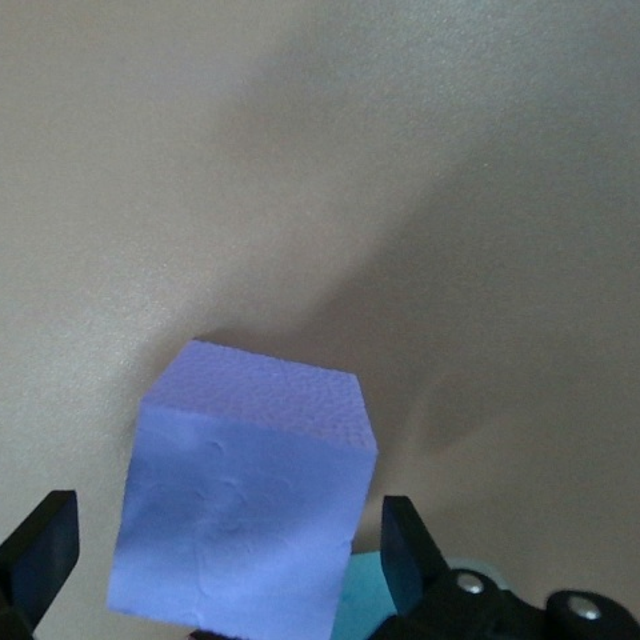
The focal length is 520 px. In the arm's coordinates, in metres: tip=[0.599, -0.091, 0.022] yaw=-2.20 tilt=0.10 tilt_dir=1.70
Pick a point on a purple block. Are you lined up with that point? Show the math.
Purple block: at (244, 494)
Going straight down, the gripper lands at: (230, 521)
Gap right in the picture ≈ 0.009 m
Gap up in the picture ≈ 0.026 m
Picture right, in the arm's axes = (cos(yaw), sin(yaw)) = (cos(-2.20), sin(-2.20)) = (-0.589, -0.808)
Picture up, in the arm's axes = (-sin(yaw), cos(yaw)) = (0.808, -0.589)
Move = gap right * picture right + gap up * picture up = 0.009 * (-0.589, -0.808) + 0.026 * (0.808, -0.589) = (0.016, -0.023) m
New position = tip + move = (0.599, -0.091) + (0.016, -0.023) = (0.615, -0.114) m
Length of the move = sqrt(0.016^2 + (-0.023)^2) = 0.028 m
Lined up (within 0.02 m)? 0.028 >= 0.02, so no
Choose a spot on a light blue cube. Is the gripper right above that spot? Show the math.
Light blue cube: at (366, 592)
Going straight down, the gripper lands at: (230, 521)
Gap right in the picture ≈ 0.044 m
Gap up in the picture ≈ -0.028 m
Picture right, in the arm's axes = (cos(yaw), sin(yaw)) = (cos(-2.20), sin(-2.20)) = (-0.589, -0.808)
Picture up, in the arm's axes = (-sin(yaw), cos(yaw)) = (0.808, -0.589)
Move = gap right * picture right + gap up * picture up = 0.044 * (-0.589, -0.808) + (-0.028) * (0.808, -0.589) = (-0.049, -0.019) m
New position = tip + move = (0.599, -0.091) + (-0.049, -0.019) = (0.550, -0.110) m
Length of the move = sqrt((-0.049)^2 + (-0.019)^2) = 0.053 m
Lined up (within 0.02 m)? 0.053 >= 0.02, so no
